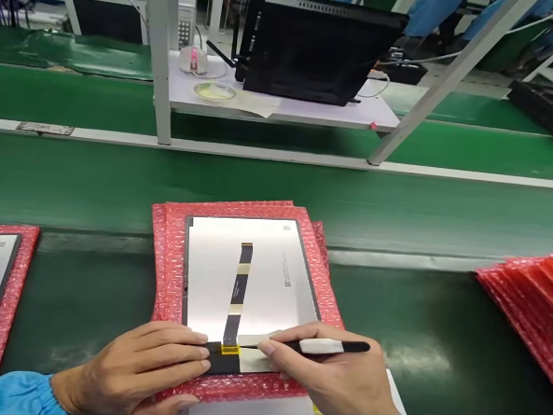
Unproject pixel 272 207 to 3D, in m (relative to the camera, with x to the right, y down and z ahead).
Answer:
(-0.008, 0.002, 0.419)

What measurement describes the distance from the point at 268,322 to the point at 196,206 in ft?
0.69

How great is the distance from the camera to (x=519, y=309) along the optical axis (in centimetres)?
48.1

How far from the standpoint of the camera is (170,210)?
0.37 m

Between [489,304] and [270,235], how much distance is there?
1.347 feet

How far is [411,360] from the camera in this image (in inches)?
15.52

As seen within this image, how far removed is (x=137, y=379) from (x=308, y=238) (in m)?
0.28

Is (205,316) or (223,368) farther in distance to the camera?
(205,316)

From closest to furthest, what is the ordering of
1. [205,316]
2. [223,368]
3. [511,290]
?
[223,368] < [205,316] < [511,290]

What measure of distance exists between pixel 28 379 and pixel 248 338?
21.9 cm

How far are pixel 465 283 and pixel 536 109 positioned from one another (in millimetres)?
1124

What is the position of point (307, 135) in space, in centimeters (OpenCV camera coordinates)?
(7.5, -25.2, 90.3)

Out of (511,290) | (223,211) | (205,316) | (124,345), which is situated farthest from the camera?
(511,290)

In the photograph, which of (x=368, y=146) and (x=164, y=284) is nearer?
(x=164, y=284)

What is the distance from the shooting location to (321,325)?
0.801 ft

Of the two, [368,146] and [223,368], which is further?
[368,146]

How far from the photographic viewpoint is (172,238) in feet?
1.13

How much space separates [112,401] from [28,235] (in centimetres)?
31.6

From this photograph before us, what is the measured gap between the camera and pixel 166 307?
27.9 cm

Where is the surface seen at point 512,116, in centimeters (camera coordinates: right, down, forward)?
(92.6, -46.0, 149.1)

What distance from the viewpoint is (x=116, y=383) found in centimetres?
18.1

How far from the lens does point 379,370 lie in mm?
222

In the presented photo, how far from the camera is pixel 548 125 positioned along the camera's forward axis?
4.134 feet
